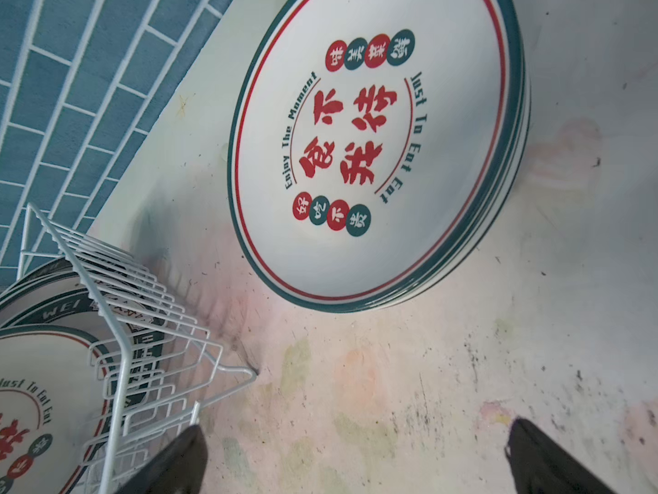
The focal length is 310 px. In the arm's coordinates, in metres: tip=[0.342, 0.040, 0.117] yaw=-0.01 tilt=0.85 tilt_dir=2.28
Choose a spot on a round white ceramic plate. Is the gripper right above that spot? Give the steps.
Round white ceramic plate: pixel (6, 405)
Going straight down, the gripper lands at: (460, 376)
Error right in the picture ~ -0.333 m
Error up in the picture ~ -0.035 m
Picture right, in the arm's axes = (cos(yaw), sin(yaw)) = (cos(-0.01), sin(-0.01)) = (1.000, -0.010)
Picture up, in the arm's axes = (-sin(yaw), cos(yaw)) = (0.010, 1.000)
Move = error right * picture right + error up * picture up = -0.333 * (1.000, -0.010) + (-0.035) * (0.010, 1.000) = (-0.333, -0.032) m
Target = tip + move = (0.342, 0.040) + (-0.333, -0.032) = (0.009, 0.008) m
Length of the move = sqrt((-0.333)**2 + (-0.032)**2) = 0.335 m
Lined up (within 0.02 m)? 0.335 >= 0.02, so no
